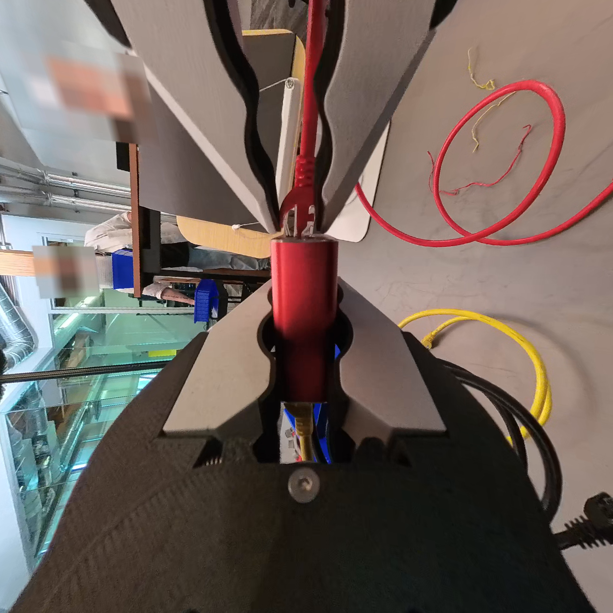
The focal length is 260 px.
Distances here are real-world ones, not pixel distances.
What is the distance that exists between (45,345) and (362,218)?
4558 millimetres

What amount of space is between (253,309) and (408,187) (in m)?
0.401

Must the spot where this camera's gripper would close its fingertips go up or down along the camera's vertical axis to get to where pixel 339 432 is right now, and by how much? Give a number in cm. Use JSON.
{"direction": "down", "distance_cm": 5.7}

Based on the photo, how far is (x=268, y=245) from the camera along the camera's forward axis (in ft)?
1.550

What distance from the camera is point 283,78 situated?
15.44 inches

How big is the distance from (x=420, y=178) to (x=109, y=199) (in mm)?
4579

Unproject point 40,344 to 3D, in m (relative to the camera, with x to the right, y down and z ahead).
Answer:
(-3.428, 0.496, 3.316)

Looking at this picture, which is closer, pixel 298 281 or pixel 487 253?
pixel 298 281

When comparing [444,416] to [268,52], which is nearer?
[444,416]

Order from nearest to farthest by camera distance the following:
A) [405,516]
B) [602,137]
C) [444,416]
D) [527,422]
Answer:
[405,516]
[444,416]
[527,422]
[602,137]

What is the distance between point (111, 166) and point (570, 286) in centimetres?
480.0

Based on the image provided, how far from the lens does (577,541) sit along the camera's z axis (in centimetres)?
12.6

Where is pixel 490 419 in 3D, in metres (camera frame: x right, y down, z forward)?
(0.046, 0.028, 0.064)

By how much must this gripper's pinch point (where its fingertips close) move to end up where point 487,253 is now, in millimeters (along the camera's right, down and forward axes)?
(213, -47, 152)

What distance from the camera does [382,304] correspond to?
45.8cm

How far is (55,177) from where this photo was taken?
3209 mm

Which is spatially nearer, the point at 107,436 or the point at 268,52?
the point at 107,436

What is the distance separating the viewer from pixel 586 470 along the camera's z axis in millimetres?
230

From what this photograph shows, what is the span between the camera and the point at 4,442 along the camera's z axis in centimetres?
240.9

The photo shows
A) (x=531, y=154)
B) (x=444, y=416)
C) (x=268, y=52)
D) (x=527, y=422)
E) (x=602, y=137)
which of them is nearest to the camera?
(x=444, y=416)

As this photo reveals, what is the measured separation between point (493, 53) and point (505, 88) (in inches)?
3.56

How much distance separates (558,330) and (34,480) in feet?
18.825

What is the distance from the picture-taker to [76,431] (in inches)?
190.52

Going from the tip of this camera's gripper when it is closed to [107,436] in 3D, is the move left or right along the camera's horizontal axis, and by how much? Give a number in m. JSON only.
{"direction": "left", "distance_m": 0.047}

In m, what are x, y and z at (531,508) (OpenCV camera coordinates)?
(0.043, 0.039, 0.049)

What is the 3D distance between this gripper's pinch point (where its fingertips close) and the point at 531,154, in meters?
0.297

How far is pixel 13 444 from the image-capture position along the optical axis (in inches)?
121.32
